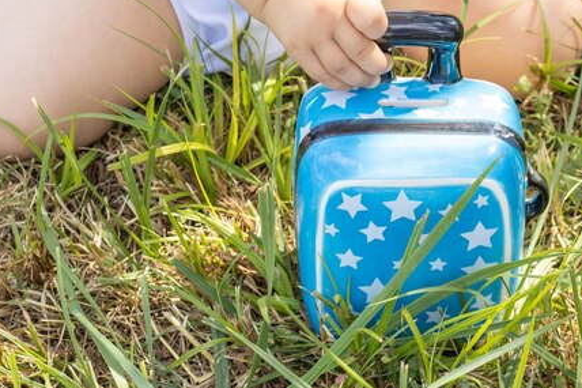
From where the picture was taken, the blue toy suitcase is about 77.1 centimetres away.
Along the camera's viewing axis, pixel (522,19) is 96.3 centimetres out.
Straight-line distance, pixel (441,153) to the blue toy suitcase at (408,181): 2.1 centimetres.
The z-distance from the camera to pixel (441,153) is 77.6 centimetres.
